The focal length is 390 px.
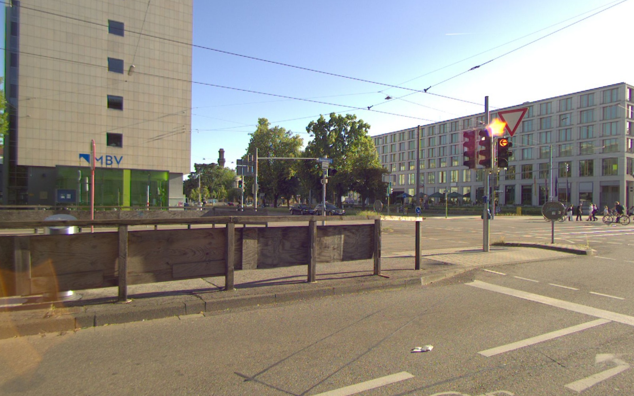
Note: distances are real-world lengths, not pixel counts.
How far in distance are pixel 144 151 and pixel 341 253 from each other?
3468cm

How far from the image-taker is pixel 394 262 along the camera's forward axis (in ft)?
28.7

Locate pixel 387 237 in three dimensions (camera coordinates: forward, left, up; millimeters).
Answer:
(15289, -2752, -1482)

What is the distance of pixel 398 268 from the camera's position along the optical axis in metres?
7.73

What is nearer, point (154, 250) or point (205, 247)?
point (154, 250)

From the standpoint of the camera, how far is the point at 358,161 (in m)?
59.2

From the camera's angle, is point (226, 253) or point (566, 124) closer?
point (226, 253)

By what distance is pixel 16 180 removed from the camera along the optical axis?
42.7m

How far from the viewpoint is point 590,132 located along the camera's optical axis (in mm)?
74830

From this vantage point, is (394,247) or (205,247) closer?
(205,247)

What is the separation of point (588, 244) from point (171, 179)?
34469mm

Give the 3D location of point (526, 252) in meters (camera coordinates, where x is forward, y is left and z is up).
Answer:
(10.82, -5.75, -1.44)

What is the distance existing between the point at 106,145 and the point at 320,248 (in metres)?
34.7

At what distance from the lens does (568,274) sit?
811 centimetres

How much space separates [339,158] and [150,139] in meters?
31.2

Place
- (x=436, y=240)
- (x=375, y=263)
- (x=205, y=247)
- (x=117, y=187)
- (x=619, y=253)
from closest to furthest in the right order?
(x=205, y=247) < (x=375, y=263) < (x=619, y=253) < (x=436, y=240) < (x=117, y=187)

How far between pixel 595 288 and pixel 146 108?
124ft

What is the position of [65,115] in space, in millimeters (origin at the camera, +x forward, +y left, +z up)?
(33428, 21821, 6905)

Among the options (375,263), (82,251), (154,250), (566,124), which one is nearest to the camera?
(82,251)

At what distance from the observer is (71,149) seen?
110 feet

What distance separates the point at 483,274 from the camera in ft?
26.1

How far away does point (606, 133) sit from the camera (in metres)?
72.7

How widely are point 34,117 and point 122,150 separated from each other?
7020 millimetres
